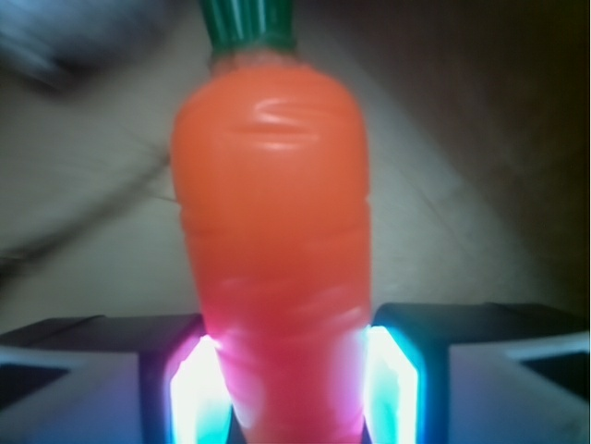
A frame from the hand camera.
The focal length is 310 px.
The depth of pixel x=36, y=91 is 3.1 in.
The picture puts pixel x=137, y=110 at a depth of 3.3 in.
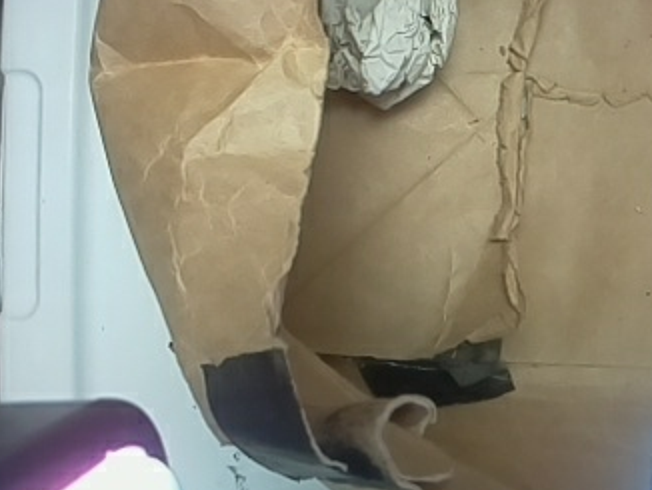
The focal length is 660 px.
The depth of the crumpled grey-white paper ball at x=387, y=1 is 6.9 in.
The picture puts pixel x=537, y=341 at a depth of 8.7 in.
